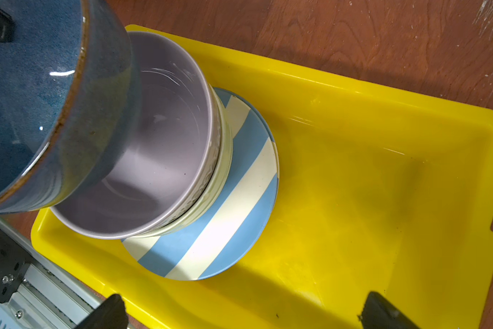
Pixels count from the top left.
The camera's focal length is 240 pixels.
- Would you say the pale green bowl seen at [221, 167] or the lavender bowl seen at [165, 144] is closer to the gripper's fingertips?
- The pale green bowl
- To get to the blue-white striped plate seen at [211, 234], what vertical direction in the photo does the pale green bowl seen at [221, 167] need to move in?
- Down
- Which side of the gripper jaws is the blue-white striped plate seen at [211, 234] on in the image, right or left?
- Left
